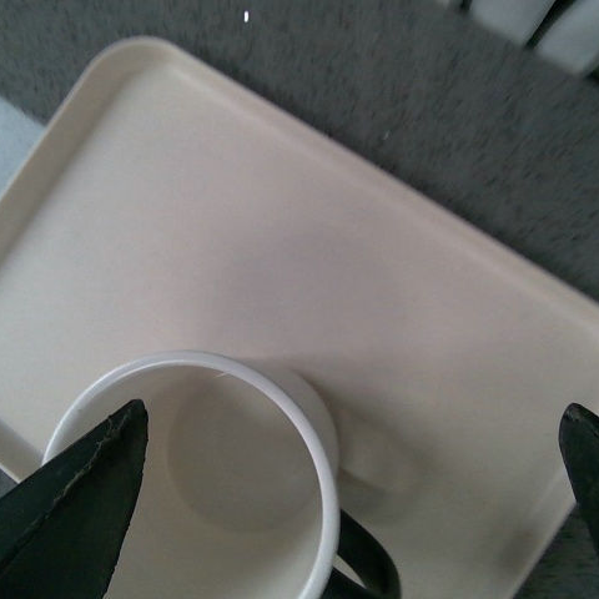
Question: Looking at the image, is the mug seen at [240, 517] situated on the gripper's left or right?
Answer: left

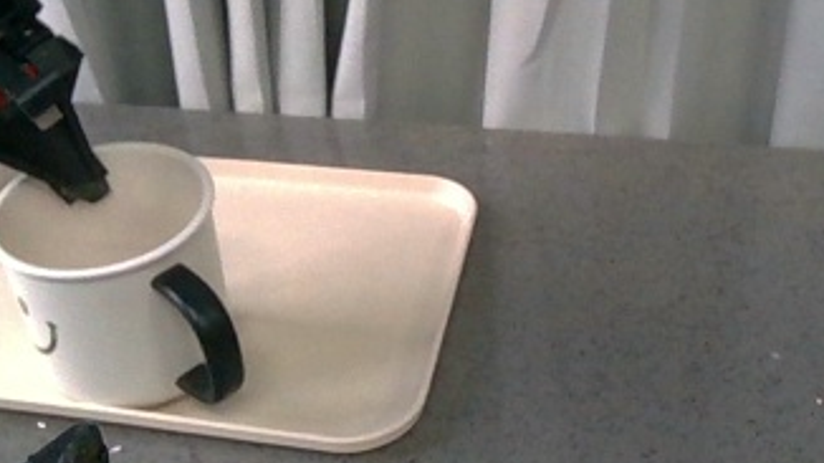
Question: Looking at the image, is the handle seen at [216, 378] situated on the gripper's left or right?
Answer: left

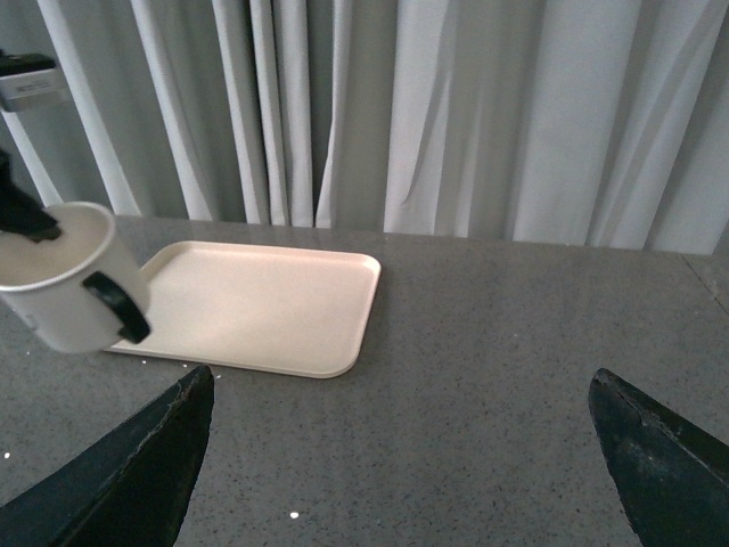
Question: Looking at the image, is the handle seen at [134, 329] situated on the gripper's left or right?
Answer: left

